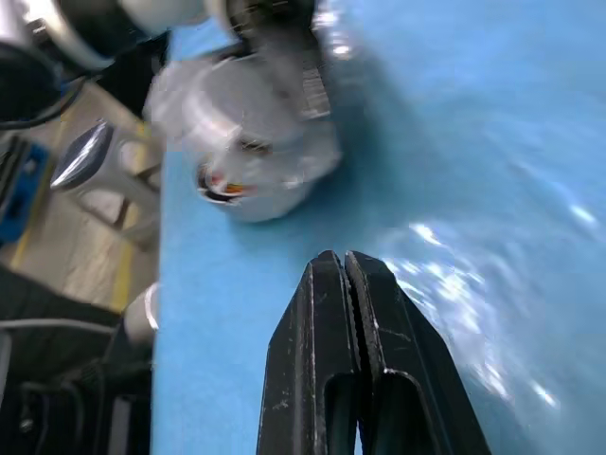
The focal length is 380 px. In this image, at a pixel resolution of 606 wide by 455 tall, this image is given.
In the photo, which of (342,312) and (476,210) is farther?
(476,210)

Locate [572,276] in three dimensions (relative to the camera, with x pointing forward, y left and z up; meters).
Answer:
(0.137, -0.100, -0.017)

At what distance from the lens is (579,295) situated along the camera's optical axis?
0.436ft

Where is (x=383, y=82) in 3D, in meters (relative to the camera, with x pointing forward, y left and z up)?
(0.237, -0.053, 0.092)

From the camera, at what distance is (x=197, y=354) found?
8.52 inches

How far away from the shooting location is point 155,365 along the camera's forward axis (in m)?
0.234

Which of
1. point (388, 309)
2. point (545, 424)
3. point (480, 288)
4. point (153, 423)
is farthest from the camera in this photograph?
point (153, 423)

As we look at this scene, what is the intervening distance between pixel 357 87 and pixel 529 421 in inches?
7.97

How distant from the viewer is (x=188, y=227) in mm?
284

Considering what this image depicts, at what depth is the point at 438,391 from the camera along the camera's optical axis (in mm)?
58

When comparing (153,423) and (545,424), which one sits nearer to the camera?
(545,424)

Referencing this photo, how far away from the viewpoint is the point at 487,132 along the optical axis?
0.184 metres

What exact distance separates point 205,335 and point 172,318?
0.036 m

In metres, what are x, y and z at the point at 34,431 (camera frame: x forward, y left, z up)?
(0.283, 0.198, -0.152)

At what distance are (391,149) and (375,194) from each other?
0.029 meters

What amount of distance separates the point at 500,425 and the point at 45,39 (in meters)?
0.309

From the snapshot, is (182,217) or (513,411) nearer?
(513,411)

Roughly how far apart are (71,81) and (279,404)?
286 mm

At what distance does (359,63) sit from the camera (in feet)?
0.845

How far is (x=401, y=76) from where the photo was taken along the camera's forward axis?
0.232 metres

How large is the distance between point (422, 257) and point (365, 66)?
148mm

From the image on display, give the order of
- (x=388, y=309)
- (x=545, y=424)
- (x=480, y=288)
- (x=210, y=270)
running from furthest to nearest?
(x=210, y=270), (x=480, y=288), (x=545, y=424), (x=388, y=309)

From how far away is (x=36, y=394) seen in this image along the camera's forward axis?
1.006 feet
